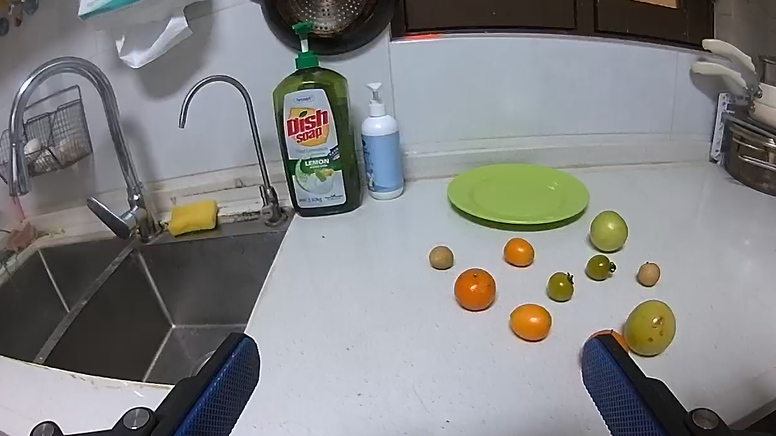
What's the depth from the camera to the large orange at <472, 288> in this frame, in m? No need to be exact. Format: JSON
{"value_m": 0.37}
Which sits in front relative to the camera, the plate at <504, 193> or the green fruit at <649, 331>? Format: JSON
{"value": "green fruit"}
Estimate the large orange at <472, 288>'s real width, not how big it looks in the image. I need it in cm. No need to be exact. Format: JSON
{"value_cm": 4}
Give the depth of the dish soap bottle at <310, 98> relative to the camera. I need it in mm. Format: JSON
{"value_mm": 510}
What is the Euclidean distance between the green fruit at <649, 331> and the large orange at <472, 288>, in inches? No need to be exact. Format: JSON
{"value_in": 7}
